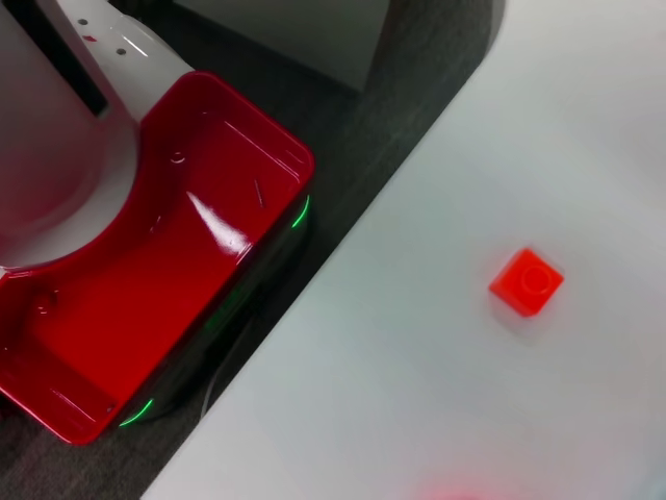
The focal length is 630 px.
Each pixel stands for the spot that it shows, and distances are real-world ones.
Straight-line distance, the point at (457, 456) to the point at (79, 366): 0.61 m.
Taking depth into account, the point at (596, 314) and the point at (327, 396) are 0.09 m apart.
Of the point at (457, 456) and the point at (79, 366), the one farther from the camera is the point at (79, 366).
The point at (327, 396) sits 0.19 m from the camera.
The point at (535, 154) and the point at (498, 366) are 0.07 m apart.
